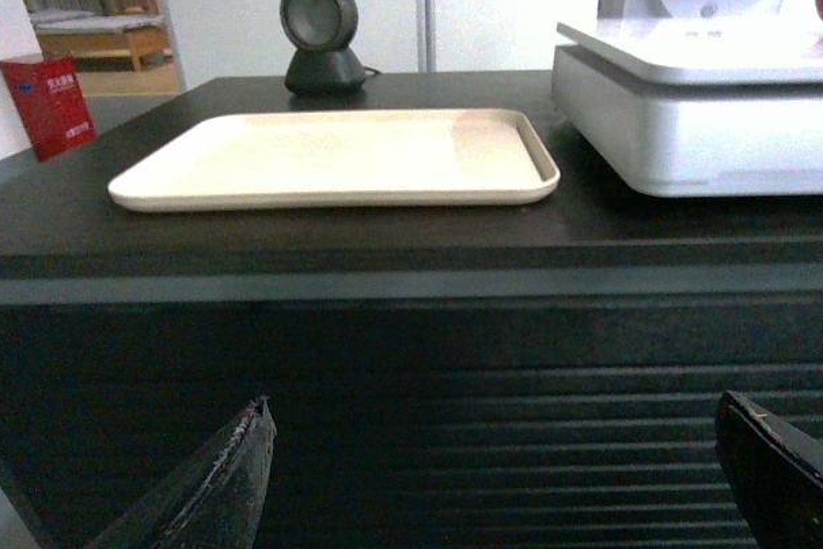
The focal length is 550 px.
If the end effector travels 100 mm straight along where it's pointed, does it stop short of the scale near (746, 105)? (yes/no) yes
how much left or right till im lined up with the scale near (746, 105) right by 16 cm
